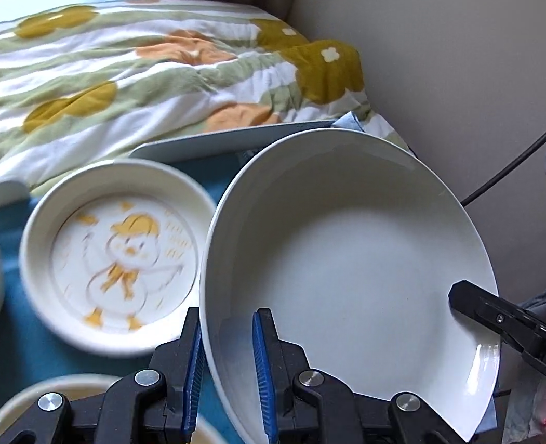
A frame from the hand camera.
The camera sees pixel (422, 261) at a depth of 173 mm.
Between pixel (146, 317) and pixel (93, 422), the distance is 199 mm.
In camera coordinates, pixel (80, 251) has a depth of 245 mm.
The difference in camera distance, pixel (146, 317) minus pixel (93, 422), is 186 mm.
Along the camera's viewing axis, pixel (398, 43) is 890 mm out.
Pixel (375, 265) is at a depth of 162 mm.
